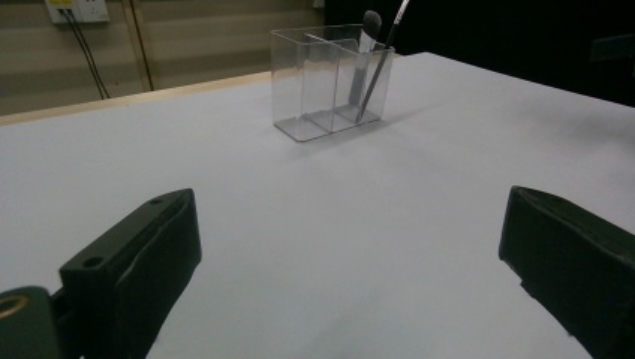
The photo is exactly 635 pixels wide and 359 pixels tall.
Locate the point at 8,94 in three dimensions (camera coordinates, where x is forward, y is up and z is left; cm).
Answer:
(109.5, 28.8, 104.9)

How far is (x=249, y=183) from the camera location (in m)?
0.280

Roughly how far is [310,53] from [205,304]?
22.2 cm

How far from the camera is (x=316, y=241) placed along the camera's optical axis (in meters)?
0.228

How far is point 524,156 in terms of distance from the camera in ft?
1.143

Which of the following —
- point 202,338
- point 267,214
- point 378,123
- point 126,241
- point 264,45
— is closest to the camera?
point 126,241

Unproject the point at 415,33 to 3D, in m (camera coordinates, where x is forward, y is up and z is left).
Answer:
(1.278, 0.579, -0.386)

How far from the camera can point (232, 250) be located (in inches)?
8.53

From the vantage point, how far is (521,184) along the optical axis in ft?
0.993

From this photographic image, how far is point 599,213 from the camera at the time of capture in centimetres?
27.3

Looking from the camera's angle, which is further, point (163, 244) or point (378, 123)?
point (378, 123)

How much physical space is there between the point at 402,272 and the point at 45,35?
4.659ft

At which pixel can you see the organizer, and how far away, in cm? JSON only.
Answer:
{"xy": [315, 90], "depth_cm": 31.7}

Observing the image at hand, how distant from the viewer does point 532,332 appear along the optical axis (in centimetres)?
18.0

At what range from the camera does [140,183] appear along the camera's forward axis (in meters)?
0.271

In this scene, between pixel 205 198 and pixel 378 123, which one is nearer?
pixel 205 198

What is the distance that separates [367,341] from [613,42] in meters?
0.442

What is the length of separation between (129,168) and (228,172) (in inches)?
3.45
